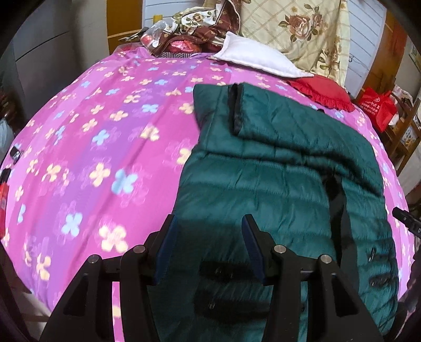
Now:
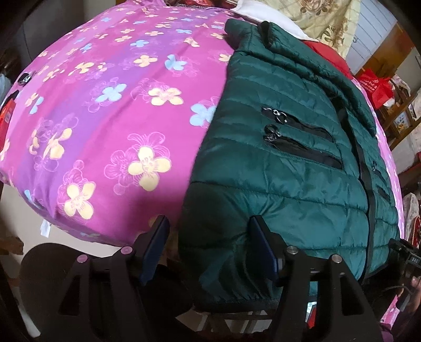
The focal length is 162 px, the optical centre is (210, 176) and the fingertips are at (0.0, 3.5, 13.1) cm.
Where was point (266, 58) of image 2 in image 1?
[232, 154]
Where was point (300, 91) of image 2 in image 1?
[275, 200]
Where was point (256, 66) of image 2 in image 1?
[211, 181]
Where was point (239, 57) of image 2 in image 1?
[192, 166]
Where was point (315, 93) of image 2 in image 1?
[298, 192]
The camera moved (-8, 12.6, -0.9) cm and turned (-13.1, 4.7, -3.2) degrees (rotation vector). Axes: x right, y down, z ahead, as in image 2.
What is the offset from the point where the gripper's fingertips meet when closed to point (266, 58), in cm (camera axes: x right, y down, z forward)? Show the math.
In image 1: (232, 154)
Lens distortion: too large to triangulate
Estimated depth ~ 20.7 cm
Right of the camera ~ 9.5 cm
Down from the camera ~ -19.9 cm
Offset = (right, down, depth) - fingertips = (9.5, -19.9, 20.7) - (0.0, 3.5, 13.1) = (9.5, -23.4, 7.6) cm
Is that point where the fingertips would close? no
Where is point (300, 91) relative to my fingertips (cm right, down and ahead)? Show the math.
In image 1: (275, 200)
Lens distortion: too large to triangulate
Estimated depth ~ 19.4 cm
Right of the camera ~ 13.7 cm
Down from the camera ~ -13.0 cm
Offset = (right, down, depth) - fingertips = (13.7, -13.0, 19.4) - (0.0, 3.5, 13.1) = (13.7, -16.5, 6.3) cm
Is that point where the fingertips would close? no
